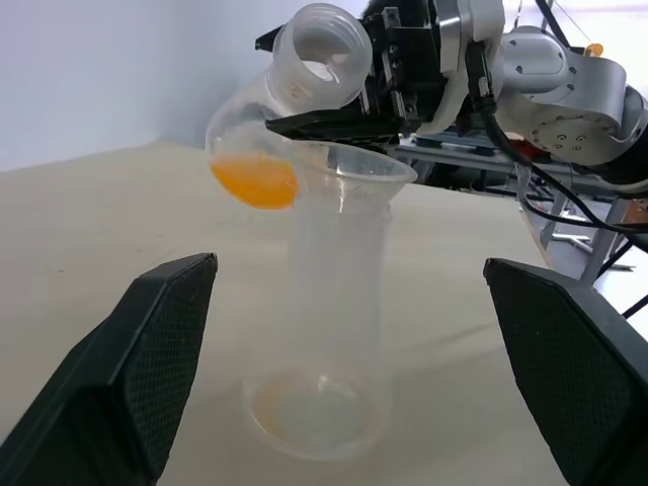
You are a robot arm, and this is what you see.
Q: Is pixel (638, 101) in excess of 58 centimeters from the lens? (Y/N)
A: N
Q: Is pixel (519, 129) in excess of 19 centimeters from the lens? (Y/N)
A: Y
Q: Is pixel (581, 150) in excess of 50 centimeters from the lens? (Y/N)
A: N
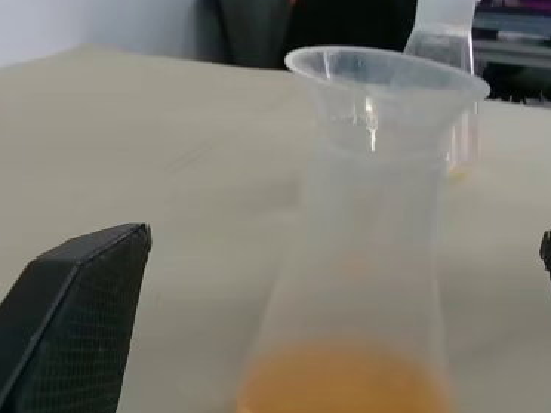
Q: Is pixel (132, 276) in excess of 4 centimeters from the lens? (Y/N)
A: Y
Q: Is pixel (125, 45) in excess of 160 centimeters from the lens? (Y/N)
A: N
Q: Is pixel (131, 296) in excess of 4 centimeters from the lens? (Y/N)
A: Y
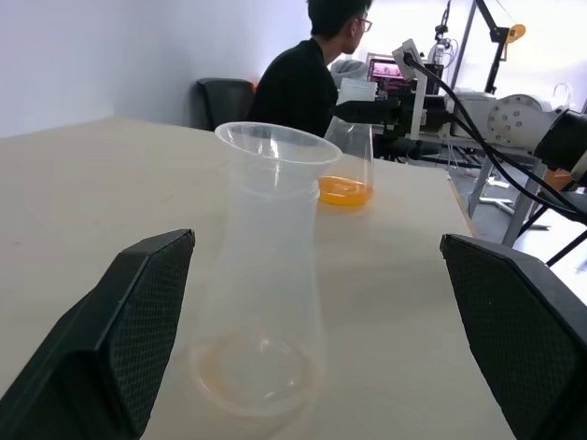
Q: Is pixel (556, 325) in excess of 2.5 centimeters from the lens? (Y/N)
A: Y
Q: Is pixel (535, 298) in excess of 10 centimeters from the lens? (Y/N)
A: N
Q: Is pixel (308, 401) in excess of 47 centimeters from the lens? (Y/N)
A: N
